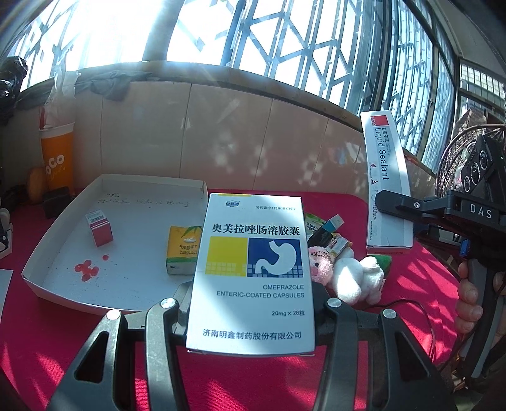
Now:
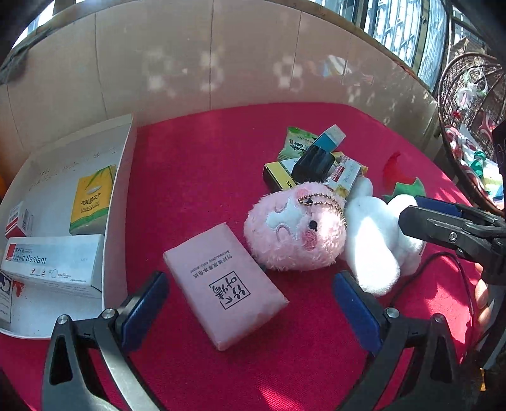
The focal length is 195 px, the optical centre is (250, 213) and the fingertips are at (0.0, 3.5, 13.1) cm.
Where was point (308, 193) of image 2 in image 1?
[315, 251]
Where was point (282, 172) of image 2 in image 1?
[304, 237]
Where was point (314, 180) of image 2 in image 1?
[319, 245]
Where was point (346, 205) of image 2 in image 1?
[335, 260]
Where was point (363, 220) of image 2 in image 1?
[343, 268]
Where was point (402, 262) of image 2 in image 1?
[367, 294]
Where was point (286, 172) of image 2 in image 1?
[305, 239]
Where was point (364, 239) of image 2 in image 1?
[342, 276]
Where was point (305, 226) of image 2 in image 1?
[313, 265]
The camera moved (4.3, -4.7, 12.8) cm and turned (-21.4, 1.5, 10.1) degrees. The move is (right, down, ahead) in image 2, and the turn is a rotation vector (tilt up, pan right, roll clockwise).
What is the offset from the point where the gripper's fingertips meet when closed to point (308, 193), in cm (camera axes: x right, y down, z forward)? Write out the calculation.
In image 1: (315, 251)
Lens distortion: too large to triangulate
Estimated depth ~ 12.7 cm
Right of the camera = (x - centre x) * depth / focal length = (308 - 250) * 12.7 / 195 = 3.8 cm
Down from the camera = (y - centre y) * depth / focal length = (193 - 213) * 12.7 / 195 = -1.3 cm
From the fingertips = (right, down, depth) - fingertips = (3.8, -1.3, 12.7) - (0.0, 3.5, 13.1) = (3.8, -4.8, -0.4) cm
Between the fingers? no
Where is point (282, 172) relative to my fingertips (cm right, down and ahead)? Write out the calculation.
In image 1: (304, 237)
Lens distortion: too large to triangulate
Estimated depth ~ 18.5 cm
Right of the camera = (x - centre x) * depth / focal length = (282 - 250) * 18.5 / 195 = 3.0 cm
Down from the camera = (y - centre y) * depth / focal length = (172 - 213) * 18.5 / 195 = -3.9 cm
From the fingertips = (right, down, depth) - fingertips = (3.0, -3.9, 18.5) - (0.0, 3.5, 13.1) = (3.0, -7.4, 5.4) cm
Between the fingers? no
